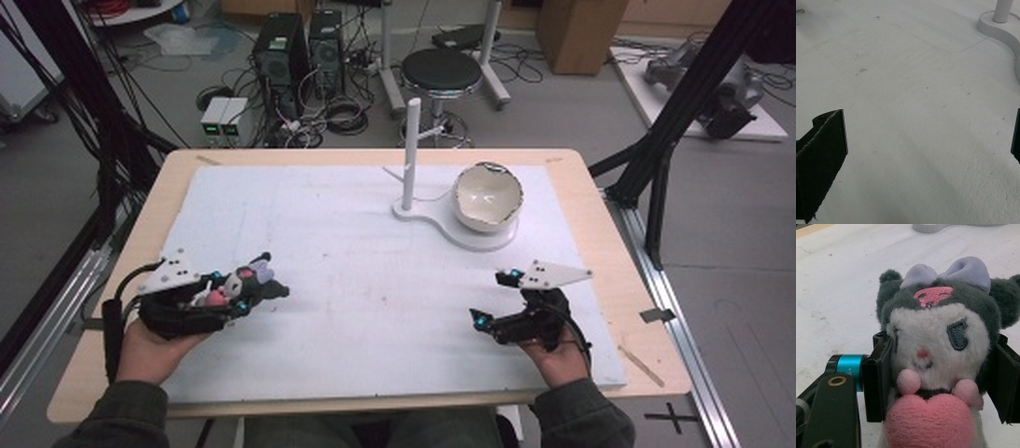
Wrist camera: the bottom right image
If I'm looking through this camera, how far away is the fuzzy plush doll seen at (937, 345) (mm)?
Somewhere near 78 millimeters.

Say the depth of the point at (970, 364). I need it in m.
About 0.080 meters from the camera.

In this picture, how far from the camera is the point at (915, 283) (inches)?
Looks like 3.8 inches.

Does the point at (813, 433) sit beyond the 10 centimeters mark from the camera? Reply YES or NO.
NO.

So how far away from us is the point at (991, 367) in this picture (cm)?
Depth: 8.6 centimeters.

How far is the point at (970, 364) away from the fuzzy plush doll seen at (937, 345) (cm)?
I'd say 1.6 centimeters.

